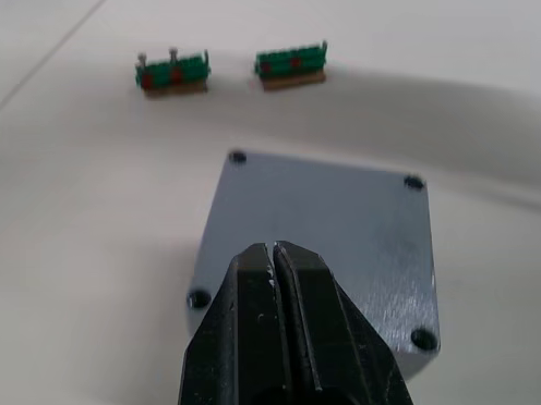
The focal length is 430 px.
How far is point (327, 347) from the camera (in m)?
0.062
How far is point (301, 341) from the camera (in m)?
0.064
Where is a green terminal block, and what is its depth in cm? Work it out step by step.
Location: (298, 65)
Edge pixels: (256, 73), (326, 61)
Span in pixels = √((326 − 256)² + (73 − 61)²) = 71 px
Physical span ≈ 4.9 cm
Distance = focal length × physical span ÷ span in pixels = 430 × 4.9 ÷ 71 = 29.7 cm
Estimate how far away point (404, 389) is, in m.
0.060
